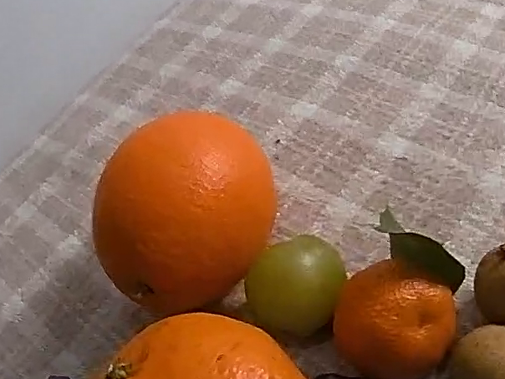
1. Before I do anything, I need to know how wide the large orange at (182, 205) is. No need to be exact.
~6 cm
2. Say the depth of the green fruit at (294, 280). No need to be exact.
~16 cm
